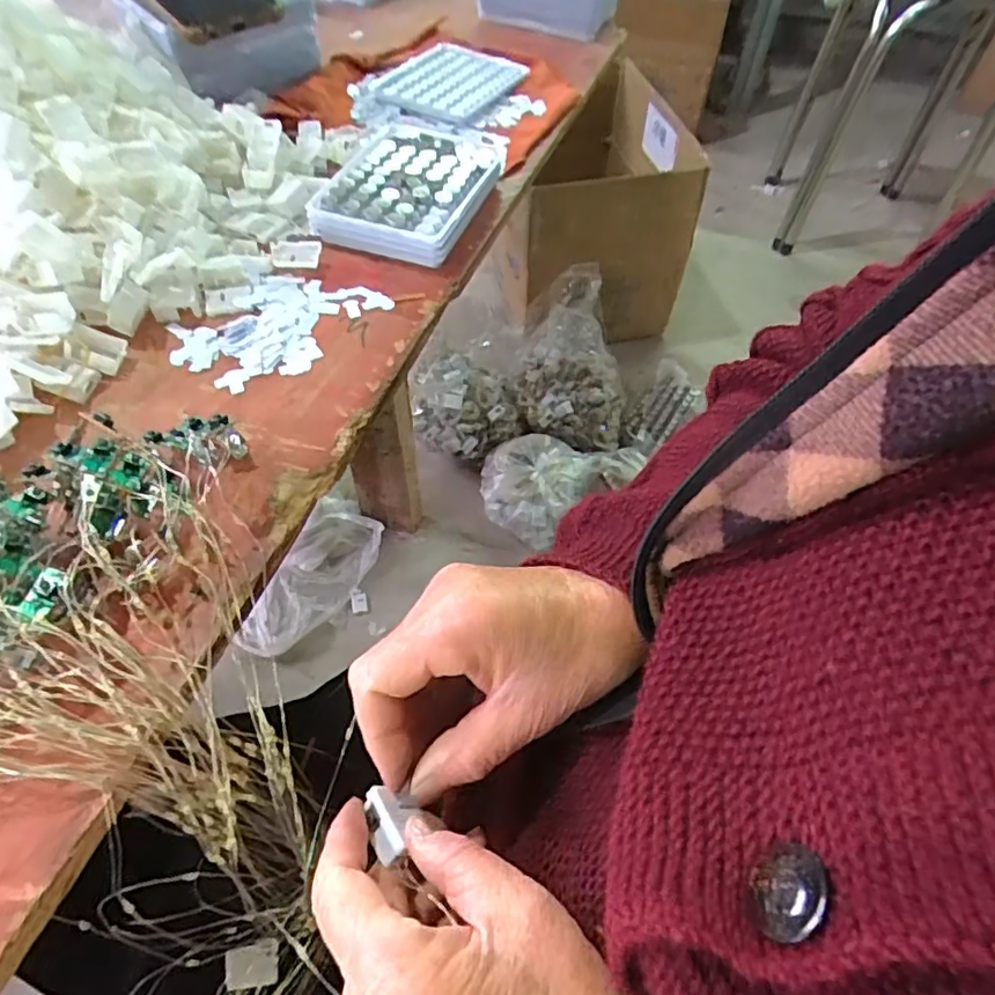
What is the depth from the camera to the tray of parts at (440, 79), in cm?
58.0
